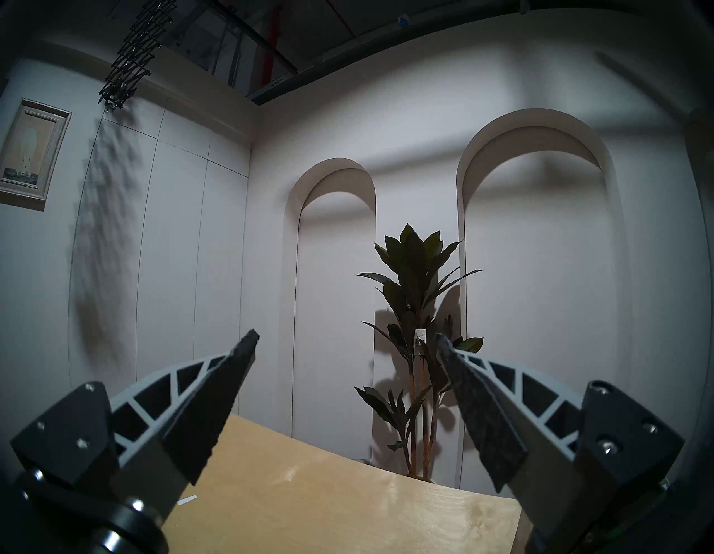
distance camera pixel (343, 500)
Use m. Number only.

0.50

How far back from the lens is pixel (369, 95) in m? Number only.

1.81

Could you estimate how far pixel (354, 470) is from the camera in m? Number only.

0.61

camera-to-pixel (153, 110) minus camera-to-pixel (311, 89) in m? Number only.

-0.53

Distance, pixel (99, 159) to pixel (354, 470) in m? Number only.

2.02

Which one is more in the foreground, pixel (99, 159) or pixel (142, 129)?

pixel (99, 159)

